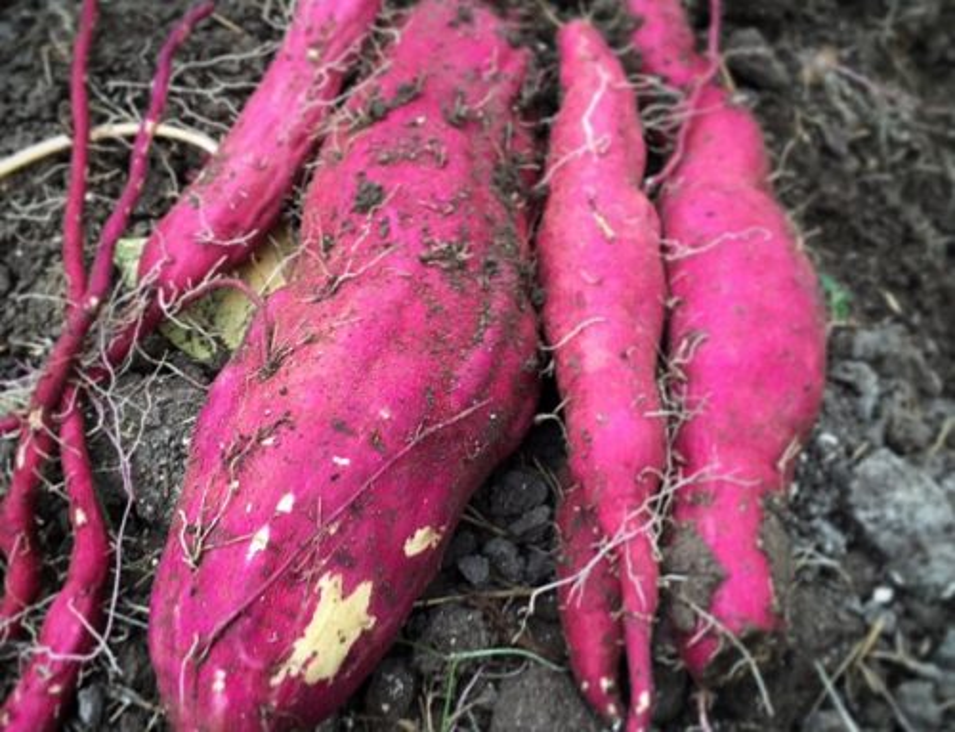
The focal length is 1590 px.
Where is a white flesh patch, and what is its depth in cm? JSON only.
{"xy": [329, 631], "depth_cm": 49.5}
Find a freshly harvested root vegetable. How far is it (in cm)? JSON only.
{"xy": [589, 604], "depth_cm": 52.9}
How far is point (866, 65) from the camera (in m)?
0.71
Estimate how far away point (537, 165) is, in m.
0.62
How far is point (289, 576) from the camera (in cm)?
49.2
